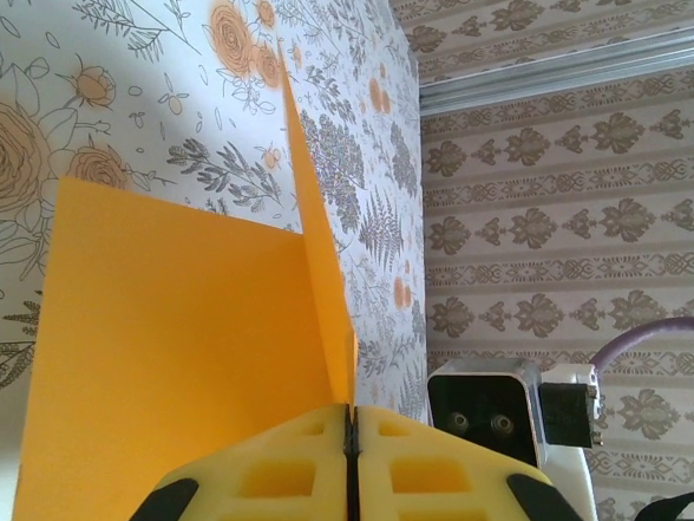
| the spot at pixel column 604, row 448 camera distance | 64.9 cm |
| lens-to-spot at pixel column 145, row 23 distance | 21.9 cm |
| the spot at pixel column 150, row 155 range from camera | 21.7 cm |
